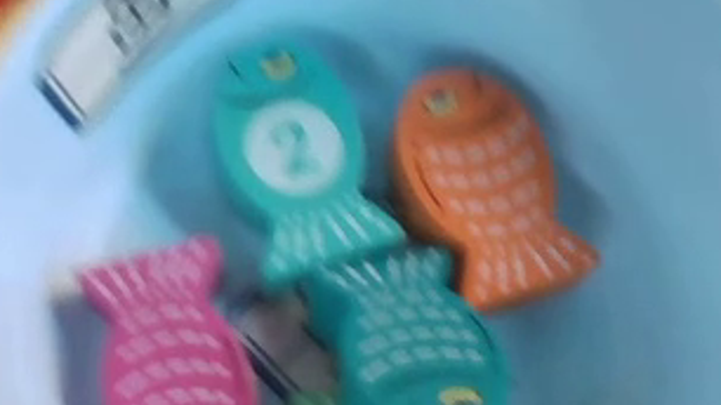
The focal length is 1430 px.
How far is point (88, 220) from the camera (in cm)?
23.5
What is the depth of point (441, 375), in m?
0.210
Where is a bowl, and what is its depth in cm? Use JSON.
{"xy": [719, 156], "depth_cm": 21.3}
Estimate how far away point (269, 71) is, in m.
0.238
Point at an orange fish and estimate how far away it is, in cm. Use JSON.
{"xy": [488, 184], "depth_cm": 22.8}
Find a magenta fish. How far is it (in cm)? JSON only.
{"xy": [175, 373], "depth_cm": 21.9}
